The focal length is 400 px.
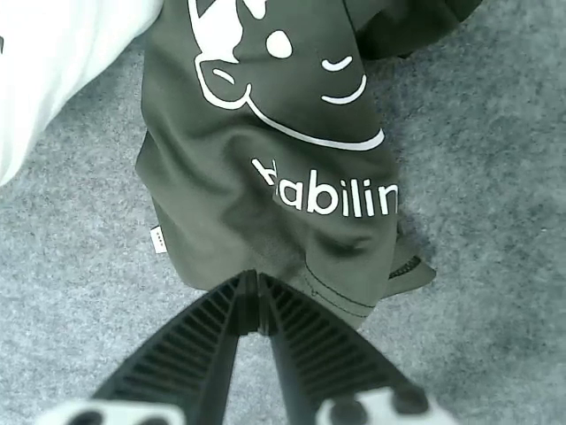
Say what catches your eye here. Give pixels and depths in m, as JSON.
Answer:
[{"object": "plain white cloth shirt", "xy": [63, 63], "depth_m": 0.133}]

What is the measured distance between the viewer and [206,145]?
160 millimetres

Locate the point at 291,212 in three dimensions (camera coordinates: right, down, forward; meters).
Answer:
(0.007, 0.001, 0.164)

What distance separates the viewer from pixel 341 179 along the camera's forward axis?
0.154 m

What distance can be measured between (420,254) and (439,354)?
6.5 cm

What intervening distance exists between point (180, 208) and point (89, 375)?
4.31 inches

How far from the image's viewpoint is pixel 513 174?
0.606ft

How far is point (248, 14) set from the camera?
0.447 feet

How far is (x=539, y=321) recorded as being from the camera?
214 millimetres

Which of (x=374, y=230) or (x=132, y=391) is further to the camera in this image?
(x=374, y=230)

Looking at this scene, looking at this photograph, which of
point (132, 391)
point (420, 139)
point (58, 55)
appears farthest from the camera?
point (420, 139)

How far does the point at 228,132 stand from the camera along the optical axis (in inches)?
6.16

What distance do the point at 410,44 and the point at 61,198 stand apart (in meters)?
0.164

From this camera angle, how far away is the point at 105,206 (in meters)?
0.190

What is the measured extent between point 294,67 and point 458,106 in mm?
79

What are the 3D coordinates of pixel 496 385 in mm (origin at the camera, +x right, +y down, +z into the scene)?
(126, 101, 230)

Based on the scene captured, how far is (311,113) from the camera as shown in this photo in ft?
0.486

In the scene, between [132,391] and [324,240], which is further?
[324,240]
